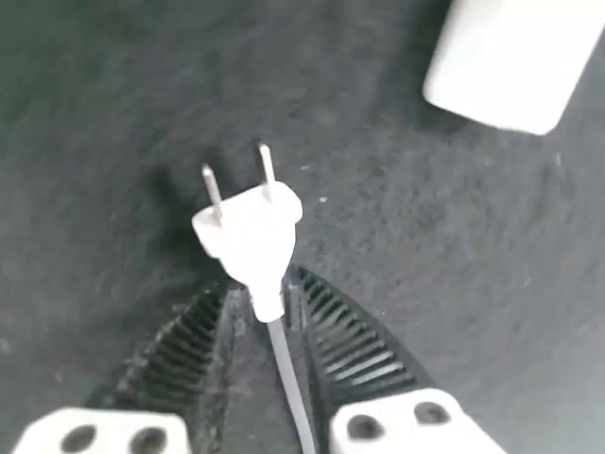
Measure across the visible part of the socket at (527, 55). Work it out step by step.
True size ≈ 3.7 cm
Edges: (444, 26), (581, 75)
Apparent size = sqrt((581 - 444)^2 + (75 - 26)^2) = 145 px
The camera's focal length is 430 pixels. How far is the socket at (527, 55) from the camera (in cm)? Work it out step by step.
Distance = focal length * true size / apparent size = 430 * 3.7 / 145 = 11.0 cm
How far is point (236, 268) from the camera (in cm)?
10.6
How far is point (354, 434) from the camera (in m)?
0.075
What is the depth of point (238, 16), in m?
0.086
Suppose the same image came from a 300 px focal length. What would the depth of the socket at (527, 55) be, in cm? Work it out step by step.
Distance = focal length * true size / apparent size = 300 * 3.7 / 145 = 7.7 cm
